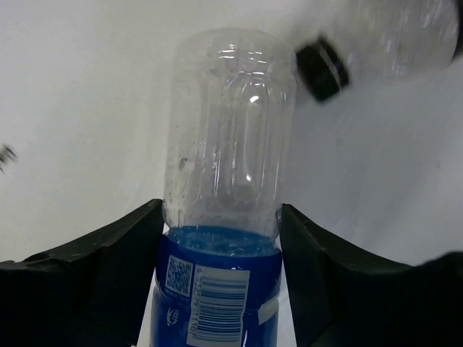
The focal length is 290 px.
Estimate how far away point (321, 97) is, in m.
0.17
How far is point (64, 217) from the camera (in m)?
0.20
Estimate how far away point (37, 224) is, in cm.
20.1
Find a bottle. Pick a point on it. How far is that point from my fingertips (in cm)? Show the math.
Where the fingertips would meet: pixel (219, 208), depth ≈ 14.9 cm
Bottle: pixel (219, 263), depth ≈ 11.2 cm
Forward = object depth - fingertip depth = 11.2 - 14.9 = -3.7 cm
Right of the fingertips ≈ 0.1 cm
Down from the fingertips ≈ 1.8 cm
Distance = √(forward² + right² + down²) = √((-3.7)² + 0.1² + 1.8²) = 4.1 cm
